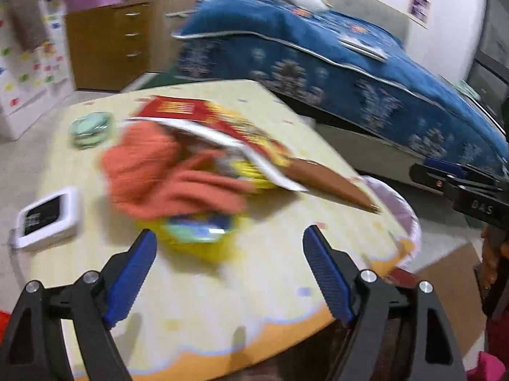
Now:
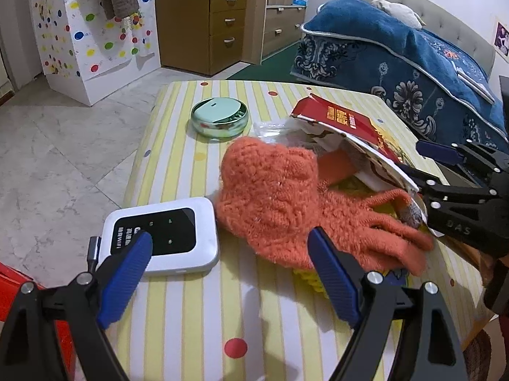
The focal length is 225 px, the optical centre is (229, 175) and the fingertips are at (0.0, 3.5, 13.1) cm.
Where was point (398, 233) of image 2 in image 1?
[205, 182]
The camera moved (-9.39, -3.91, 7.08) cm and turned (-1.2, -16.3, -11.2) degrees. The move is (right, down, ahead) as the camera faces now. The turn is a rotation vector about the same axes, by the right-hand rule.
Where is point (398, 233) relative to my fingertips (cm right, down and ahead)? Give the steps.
Same point in image 1: (205, 182)
Lens distortion: too large to triangulate
Depth by eye ≈ 11.6 cm
Right of the camera ≈ 11.4 cm
Down from the camera ≈ 4.0 cm
From the fingertips = (right, down, depth) − fingertips = (11.4, 4.0, 11.6) − (0.0, 3.5, 13.1) = (11.4, 0.5, -1.5) cm
Would closing now pinch that exact spot? no
